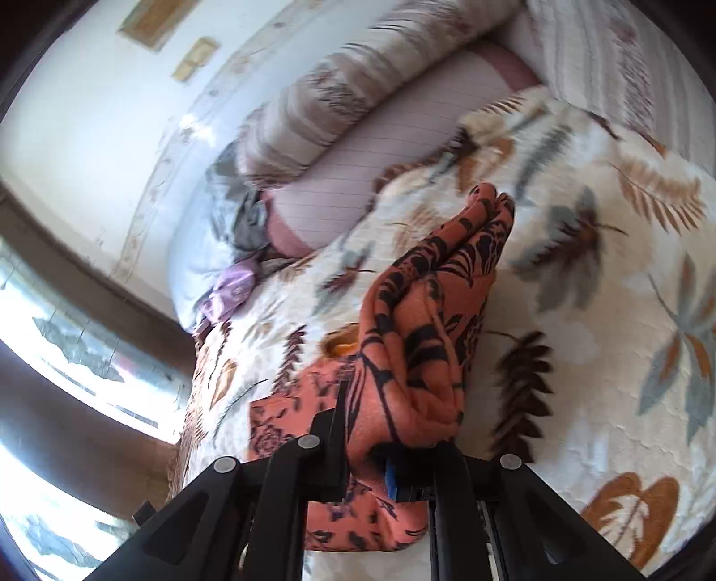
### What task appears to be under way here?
A gripper seems to be picking up or folding a patterned cloth.

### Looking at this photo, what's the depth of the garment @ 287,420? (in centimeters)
36.7 cm

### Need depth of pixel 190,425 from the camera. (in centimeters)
65.4 cm

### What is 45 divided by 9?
5

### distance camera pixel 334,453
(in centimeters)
7.9 cm

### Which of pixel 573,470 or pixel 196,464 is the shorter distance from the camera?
pixel 573,470

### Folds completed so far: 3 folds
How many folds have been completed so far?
3 folds

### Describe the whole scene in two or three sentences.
A black gripper lifts part of an orange, dark-patterned cloth over a bed with a cream leaf-print cover. Striped cushions and some grey and purple fabric lie toward the back. A pale wall and bright glass-like panels are visible on the left.

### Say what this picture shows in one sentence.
A black gripper holds up an orange cloth with a dark pattern above a bed with a leaf-print cover.

